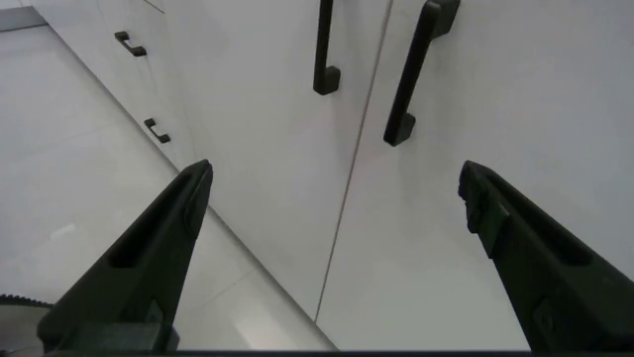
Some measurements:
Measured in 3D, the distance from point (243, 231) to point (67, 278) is 17.9 inches.
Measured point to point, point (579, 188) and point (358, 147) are 6.2 inches apart.
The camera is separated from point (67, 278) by 29.6 inches.
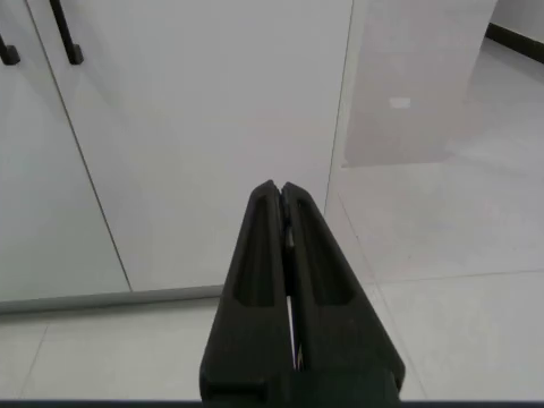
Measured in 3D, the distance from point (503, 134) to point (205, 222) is 51.4 inches.
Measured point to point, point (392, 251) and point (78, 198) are 30.4 inches apart.
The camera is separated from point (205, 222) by 25.8 inches.
